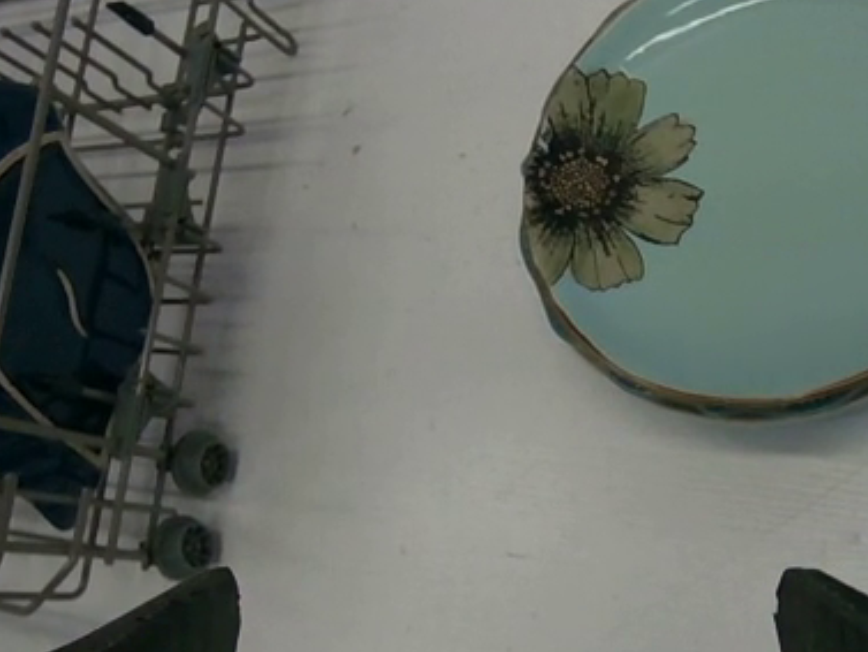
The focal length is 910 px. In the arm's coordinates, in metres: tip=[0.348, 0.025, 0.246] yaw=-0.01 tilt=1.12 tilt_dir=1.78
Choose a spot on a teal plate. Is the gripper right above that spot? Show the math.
Teal plate: pixel (788, 167)
Going straight down, the gripper lands at: (757, 634)
Error right in the picture: about 0.033 m
Error up in the picture: about 0.177 m
Picture right, in the arm's axes = (cos(yaw), sin(yaw)) = (cos(-0.01), sin(-0.01)) = (1.000, -0.010)
Picture up, in the arm's axes = (-sin(yaw), cos(yaw)) = (0.010, 1.000)
Move = error right * picture right + error up * picture up = 0.033 * (1.000, -0.010) + 0.177 * (0.010, 1.000) = (0.035, 0.177) m
Target = tip + move = (0.348, 0.025) + (0.035, 0.177) = (0.383, 0.202) m
Distance to move = sqrt(0.035^2 + 0.177^2) = 0.180 m
Lined up (within 0.02 m)? 0.180 >= 0.02, so no
